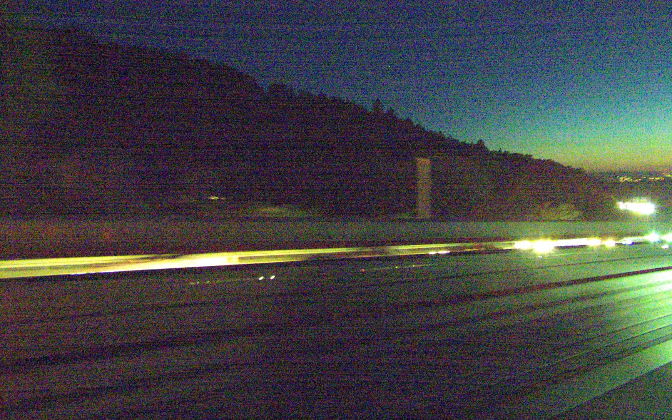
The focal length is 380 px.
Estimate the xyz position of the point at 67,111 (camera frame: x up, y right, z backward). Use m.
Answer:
(8.77, -24.86, -34.56)

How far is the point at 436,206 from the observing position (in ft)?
193

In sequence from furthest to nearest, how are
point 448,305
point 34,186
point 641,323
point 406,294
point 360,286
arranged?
point 34,186, point 641,323, point 448,305, point 406,294, point 360,286

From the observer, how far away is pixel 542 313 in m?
4.04

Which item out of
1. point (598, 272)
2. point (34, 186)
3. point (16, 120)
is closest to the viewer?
point (598, 272)

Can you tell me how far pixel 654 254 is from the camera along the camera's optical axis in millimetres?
5623

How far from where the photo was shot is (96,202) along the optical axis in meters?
71.9

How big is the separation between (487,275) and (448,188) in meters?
57.4

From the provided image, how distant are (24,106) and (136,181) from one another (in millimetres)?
54494

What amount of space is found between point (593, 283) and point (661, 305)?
2944 millimetres

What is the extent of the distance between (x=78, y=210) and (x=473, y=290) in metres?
79.4

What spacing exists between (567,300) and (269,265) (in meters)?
3.80

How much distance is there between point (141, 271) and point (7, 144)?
3390 centimetres

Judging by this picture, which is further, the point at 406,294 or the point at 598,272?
the point at 598,272

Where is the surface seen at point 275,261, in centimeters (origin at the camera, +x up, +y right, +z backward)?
(-42, -51, -319)

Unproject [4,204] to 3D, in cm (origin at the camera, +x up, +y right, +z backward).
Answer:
(45, -2867, -3221)

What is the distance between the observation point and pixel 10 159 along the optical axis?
33.1 metres

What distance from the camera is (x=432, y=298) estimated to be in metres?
3.27

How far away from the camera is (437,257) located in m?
3.27

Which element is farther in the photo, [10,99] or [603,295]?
[10,99]

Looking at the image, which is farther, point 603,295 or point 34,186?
point 34,186

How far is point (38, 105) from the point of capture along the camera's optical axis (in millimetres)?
33632

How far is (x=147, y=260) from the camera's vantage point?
2.20 metres
